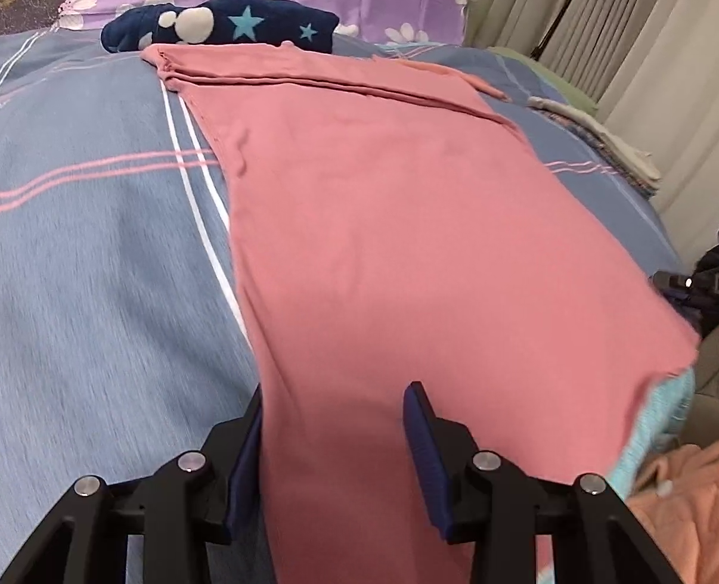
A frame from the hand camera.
**At which pixel can you see the dark blue star-patterned garment, and how far away, in inches?**
[223, 25], 16 inches

**Estimate the camera's range to the point at [418, 407]. Give it in inches.**
4 inches

**Estimate the distance from the camera to the point at [496, 472]. Give it in inches.**
3 inches

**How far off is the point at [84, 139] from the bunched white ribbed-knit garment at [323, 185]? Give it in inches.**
can't see any bunched white ribbed-knit garment

**The pink garment at [396, 245] is how far from the camera? Give it in inches.**
7 inches

